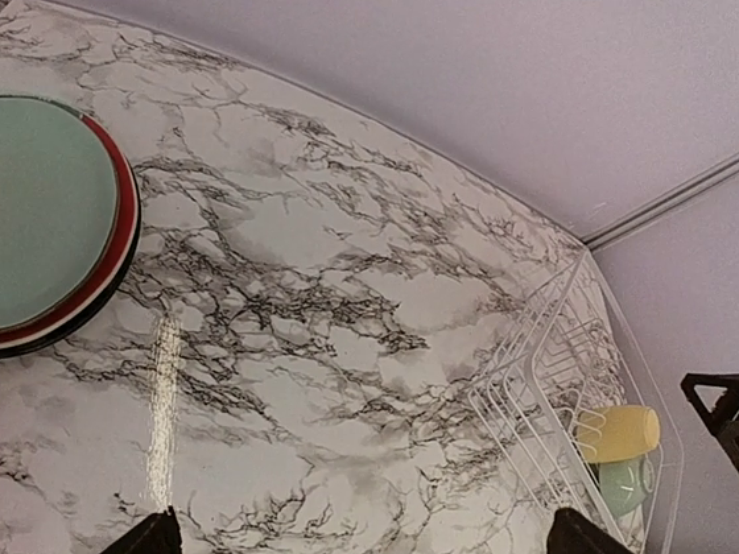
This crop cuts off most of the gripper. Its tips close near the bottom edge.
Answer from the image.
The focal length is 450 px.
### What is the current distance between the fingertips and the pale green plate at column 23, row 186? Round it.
I'd put it at 32 centimeters.

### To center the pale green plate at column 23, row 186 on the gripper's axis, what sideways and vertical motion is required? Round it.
Shift 24 centimeters left and 6 centimeters up.

